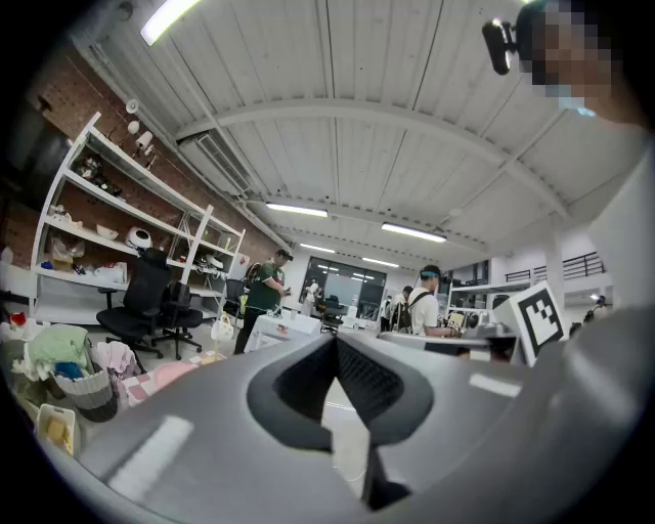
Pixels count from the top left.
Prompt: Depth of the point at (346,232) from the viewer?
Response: The depth is 423.4 cm.

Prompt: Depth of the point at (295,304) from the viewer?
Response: The depth is 499.1 cm.

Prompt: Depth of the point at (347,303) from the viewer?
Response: The depth is 509.7 cm.

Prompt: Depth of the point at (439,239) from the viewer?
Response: The depth is 237.7 cm.

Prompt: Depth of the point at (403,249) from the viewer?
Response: The depth is 435.6 cm.

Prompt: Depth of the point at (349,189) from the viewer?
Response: The depth is 240.8 cm.

